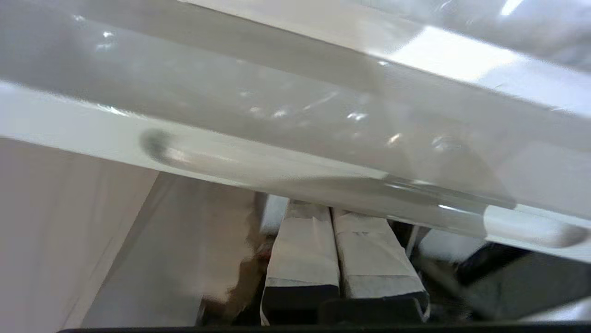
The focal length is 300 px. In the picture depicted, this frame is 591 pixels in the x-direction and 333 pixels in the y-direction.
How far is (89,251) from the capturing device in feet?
1.51

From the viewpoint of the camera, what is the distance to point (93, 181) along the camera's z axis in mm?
521

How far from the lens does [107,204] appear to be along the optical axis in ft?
1.67

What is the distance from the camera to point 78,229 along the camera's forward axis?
474 mm

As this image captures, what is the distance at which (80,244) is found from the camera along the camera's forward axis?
1.514 ft

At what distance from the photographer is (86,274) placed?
0.44 m

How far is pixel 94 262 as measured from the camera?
0.45 metres
